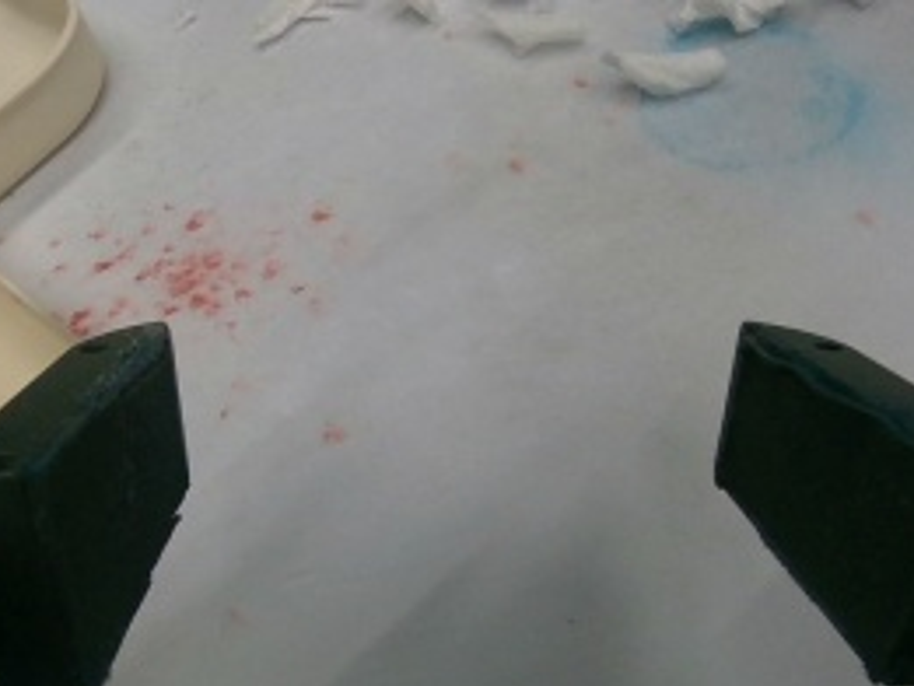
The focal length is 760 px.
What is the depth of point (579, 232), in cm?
15.9
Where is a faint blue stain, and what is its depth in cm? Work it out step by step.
Position in the image: (782, 110)
Endpoints: (646, 98), (866, 98)
Apparent size = 866 - 646 = 220 px
Actual size ~ 4.5 cm
Distance = focal length * actual size / apparent size = 760 * 4.5 / 220 = 15.5 cm
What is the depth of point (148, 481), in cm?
9.5
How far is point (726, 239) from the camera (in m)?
0.150
